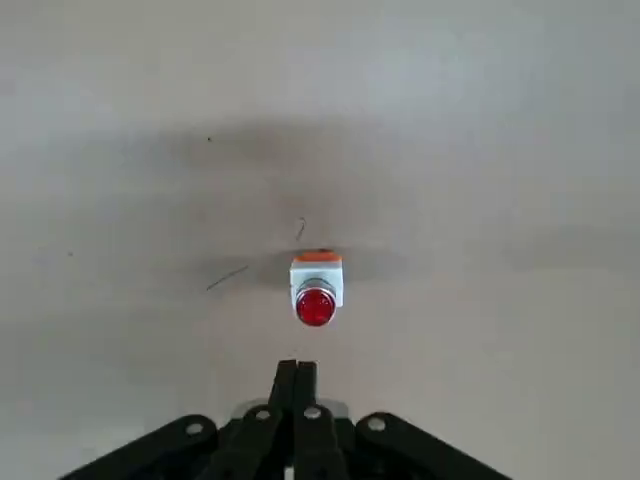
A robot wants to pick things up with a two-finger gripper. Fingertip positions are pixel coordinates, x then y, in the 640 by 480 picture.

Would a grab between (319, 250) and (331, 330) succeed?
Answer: Yes

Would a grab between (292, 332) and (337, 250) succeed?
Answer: Yes

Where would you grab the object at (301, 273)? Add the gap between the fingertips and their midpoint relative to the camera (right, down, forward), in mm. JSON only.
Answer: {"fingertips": [[312, 247], [319, 334]], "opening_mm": 67, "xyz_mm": [-4, 36, 272]}

